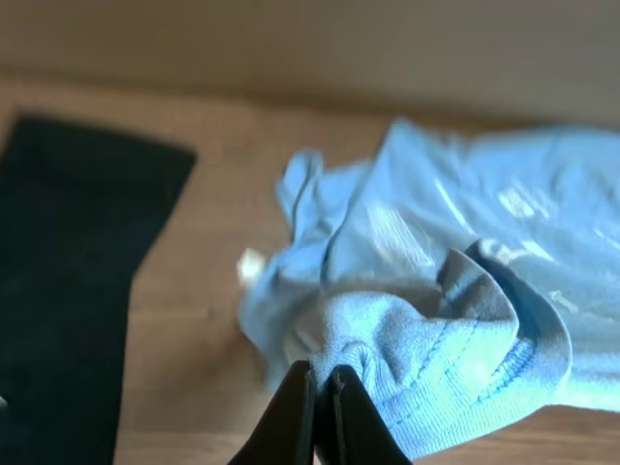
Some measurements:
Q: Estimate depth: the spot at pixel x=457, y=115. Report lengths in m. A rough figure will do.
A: 0.52 m
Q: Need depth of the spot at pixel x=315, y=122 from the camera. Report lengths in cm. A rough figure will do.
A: 53 cm
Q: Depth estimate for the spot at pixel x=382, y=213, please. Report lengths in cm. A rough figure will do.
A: 51 cm
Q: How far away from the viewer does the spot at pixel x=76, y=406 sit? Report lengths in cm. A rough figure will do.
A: 41 cm
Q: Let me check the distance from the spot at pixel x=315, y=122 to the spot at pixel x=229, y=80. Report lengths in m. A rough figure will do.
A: 0.12 m
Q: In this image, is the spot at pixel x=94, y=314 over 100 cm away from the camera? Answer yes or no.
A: no
